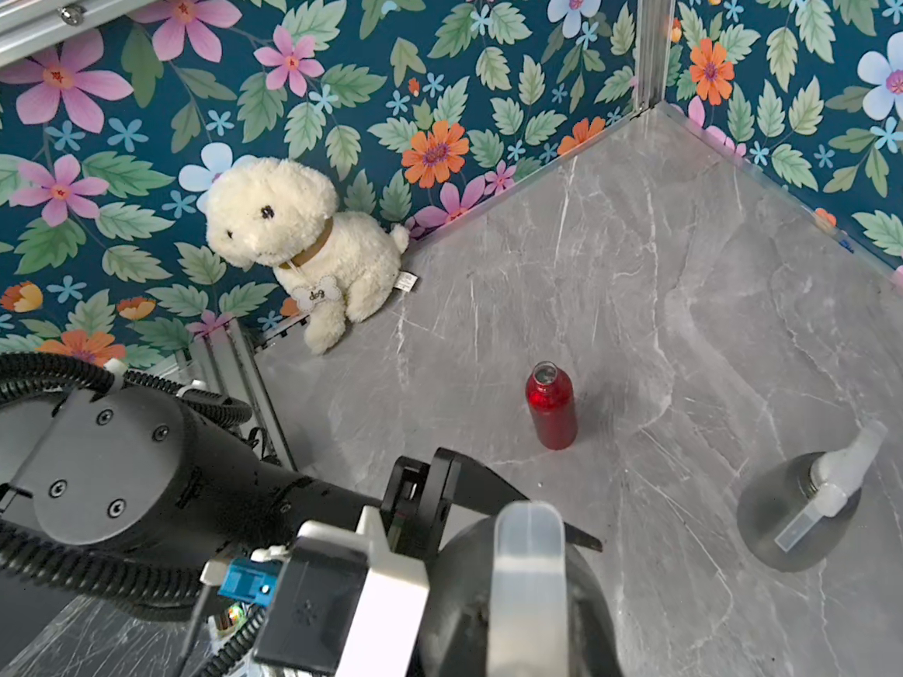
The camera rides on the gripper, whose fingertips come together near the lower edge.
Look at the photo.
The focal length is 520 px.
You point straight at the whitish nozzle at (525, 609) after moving 1 millimetre right and 16 millimetres up.
